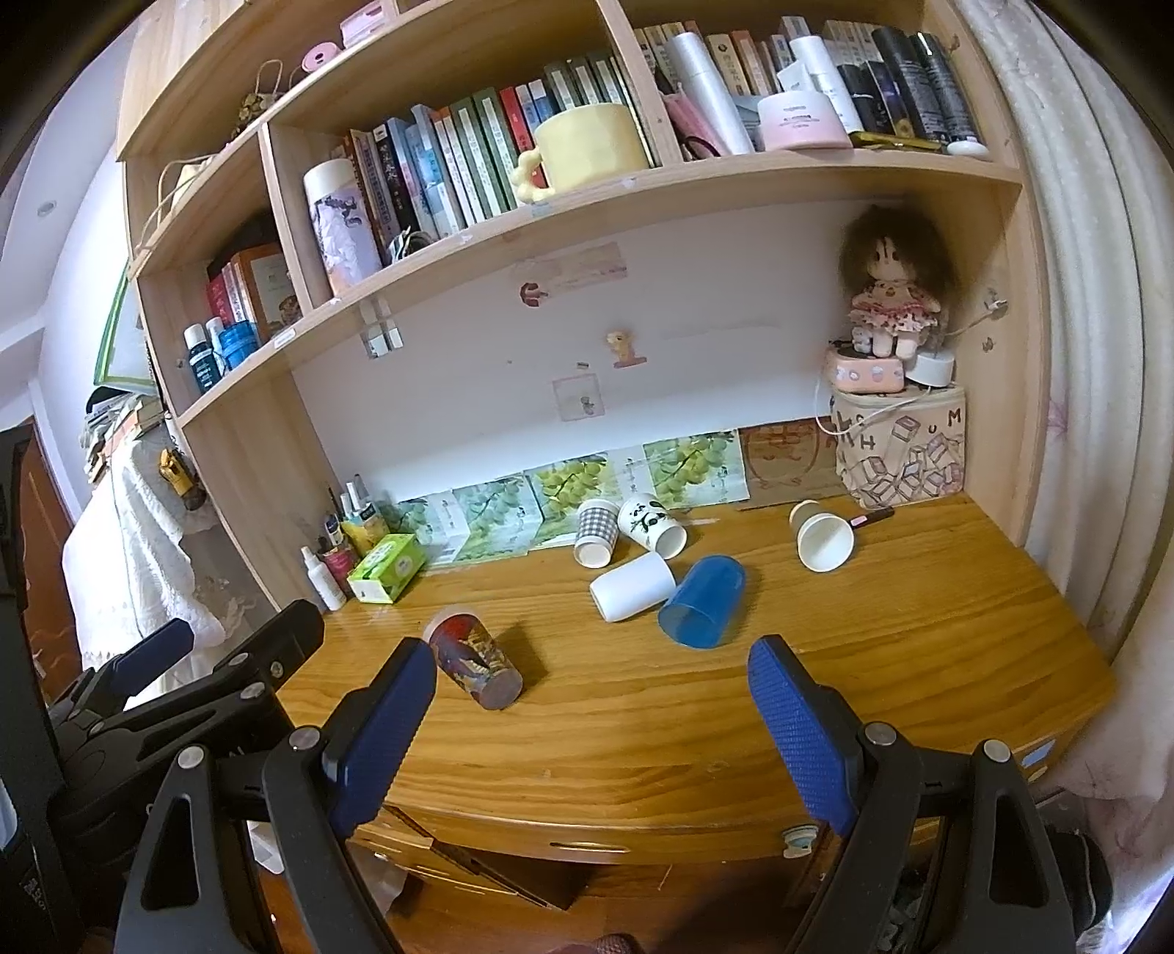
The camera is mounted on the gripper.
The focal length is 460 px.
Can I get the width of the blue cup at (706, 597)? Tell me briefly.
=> 0.063 m or so.
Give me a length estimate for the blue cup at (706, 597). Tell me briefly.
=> About 0.108 m.
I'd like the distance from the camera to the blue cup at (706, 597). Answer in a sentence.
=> The blue cup at (706, 597) sits about 0.445 m away.
